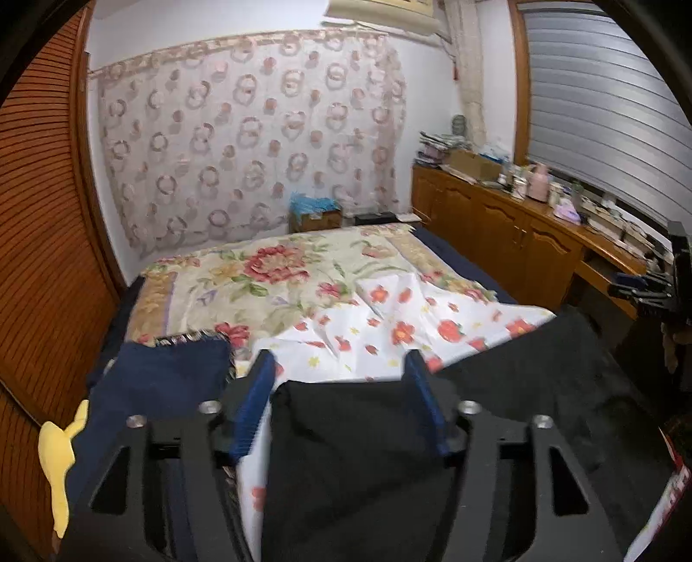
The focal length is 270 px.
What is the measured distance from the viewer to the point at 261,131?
150.9 cm

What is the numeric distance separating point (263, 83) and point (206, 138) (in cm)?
52.8

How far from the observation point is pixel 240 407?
76mm

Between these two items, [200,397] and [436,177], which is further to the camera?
[436,177]

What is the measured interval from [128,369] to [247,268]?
34.49 inches

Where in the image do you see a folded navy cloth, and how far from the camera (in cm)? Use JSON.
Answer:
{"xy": [169, 368], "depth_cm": 19.5}

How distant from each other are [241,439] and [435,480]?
8.16 inches

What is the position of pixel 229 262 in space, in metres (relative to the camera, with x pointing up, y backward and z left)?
(0.129, -1.077, 0.469)

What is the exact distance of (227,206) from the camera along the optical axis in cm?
171.1

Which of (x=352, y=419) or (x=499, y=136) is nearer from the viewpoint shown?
(x=352, y=419)

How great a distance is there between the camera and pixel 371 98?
5.115 ft

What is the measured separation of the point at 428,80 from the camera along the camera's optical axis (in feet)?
5.109

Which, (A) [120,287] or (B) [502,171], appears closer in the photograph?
(A) [120,287]

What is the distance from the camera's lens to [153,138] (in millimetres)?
1254

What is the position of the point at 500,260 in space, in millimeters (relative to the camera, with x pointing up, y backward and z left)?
(194, -1394, -972)

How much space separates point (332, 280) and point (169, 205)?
143.5 centimetres

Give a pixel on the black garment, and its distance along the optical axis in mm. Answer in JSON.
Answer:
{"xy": [355, 458], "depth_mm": 209}

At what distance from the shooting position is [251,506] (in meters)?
0.173

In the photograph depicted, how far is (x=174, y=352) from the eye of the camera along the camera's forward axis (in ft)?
0.694

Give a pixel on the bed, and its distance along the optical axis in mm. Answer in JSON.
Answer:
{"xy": [277, 277], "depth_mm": 974}
